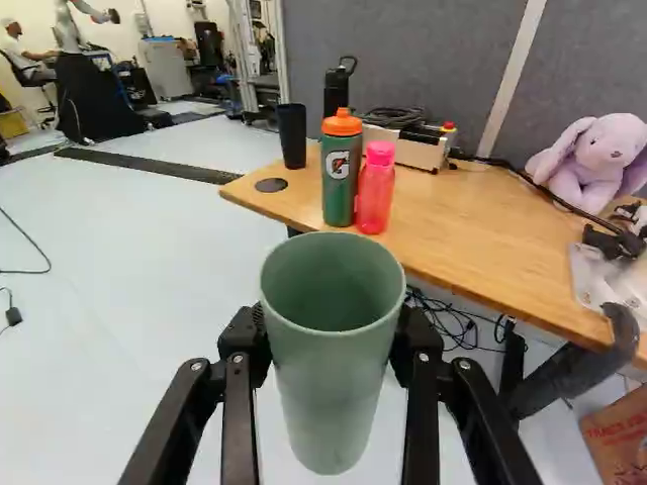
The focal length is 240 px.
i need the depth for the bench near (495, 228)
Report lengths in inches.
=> Looks like 19.6 in.
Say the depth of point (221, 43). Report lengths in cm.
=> Roughly 443.3 cm from the viewpoint.
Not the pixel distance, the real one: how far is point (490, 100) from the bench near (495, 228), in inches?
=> 18.6 in
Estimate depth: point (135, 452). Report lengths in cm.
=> It's about 8.1 cm away.
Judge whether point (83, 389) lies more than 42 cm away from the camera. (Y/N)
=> Y
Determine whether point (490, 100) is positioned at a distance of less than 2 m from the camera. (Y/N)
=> Y
